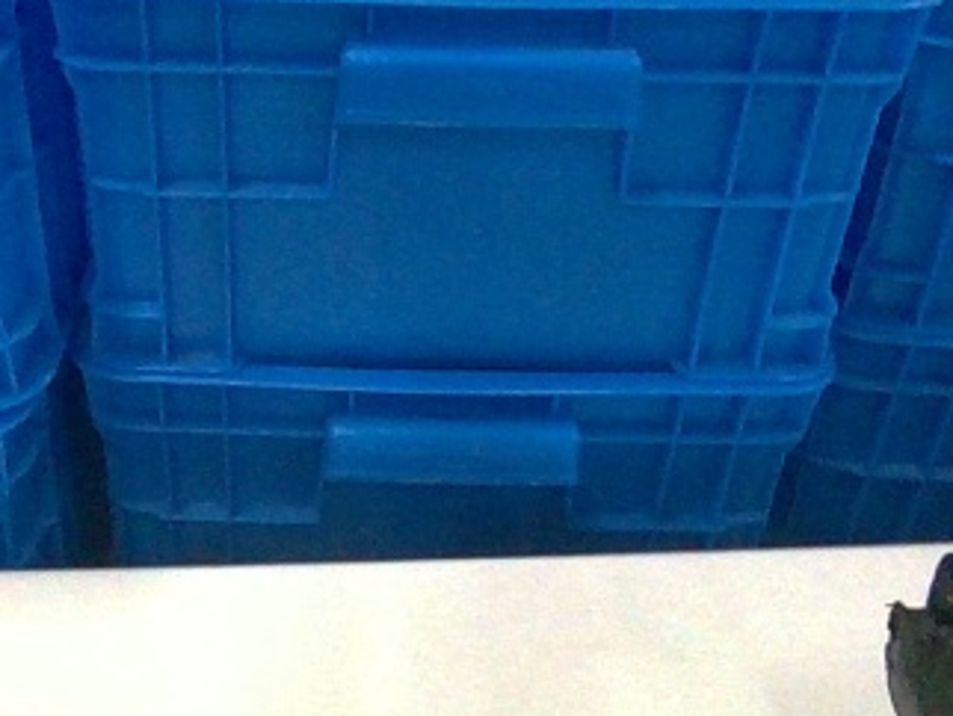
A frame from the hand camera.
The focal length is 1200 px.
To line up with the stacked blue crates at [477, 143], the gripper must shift right.
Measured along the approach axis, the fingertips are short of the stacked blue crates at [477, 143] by 33 centimetres.
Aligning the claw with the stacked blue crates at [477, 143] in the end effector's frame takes 5 centimetres to the right and 9 centimetres down.
